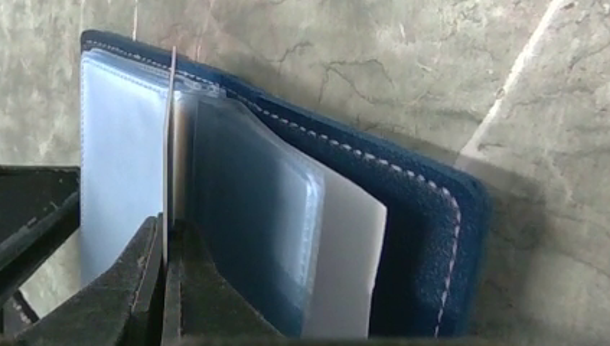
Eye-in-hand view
Prompt: The surface at (176, 189) and the surface at (606, 258): which of them is farther from the lens?
Response: The surface at (176, 189).

Prompt: Which is closest to the camera between the surface at (472, 142) and the surface at (7, 276)?
Response: The surface at (472, 142).

Prompt: Give me the depth of the surface at (515, 101).
Response: 10.3 centimeters.

Prompt: Hey, which is nearer the camera, the surface at (234, 42) or the surface at (290, 183)?
Response: The surface at (290, 183).

Prompt: Any idea how far the surface at (7, 276) is from the surface at (176, 189)?
Response: 8.2 centimeters.

